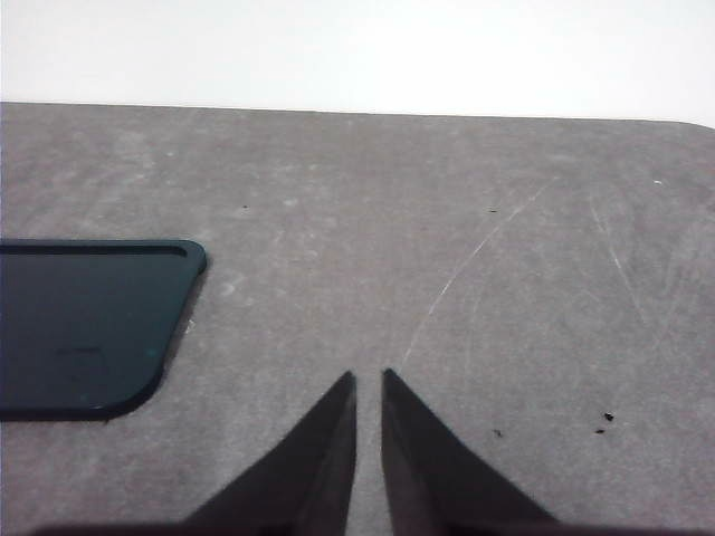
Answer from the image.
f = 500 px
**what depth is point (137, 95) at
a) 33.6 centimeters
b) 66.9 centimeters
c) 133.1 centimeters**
b

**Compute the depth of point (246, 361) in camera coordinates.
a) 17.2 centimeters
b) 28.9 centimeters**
b

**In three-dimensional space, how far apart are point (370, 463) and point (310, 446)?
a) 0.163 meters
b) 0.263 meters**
a

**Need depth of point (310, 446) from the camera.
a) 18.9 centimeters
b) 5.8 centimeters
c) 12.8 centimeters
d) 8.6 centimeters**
d

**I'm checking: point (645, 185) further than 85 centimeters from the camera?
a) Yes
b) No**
b

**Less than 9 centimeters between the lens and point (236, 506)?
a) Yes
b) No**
a

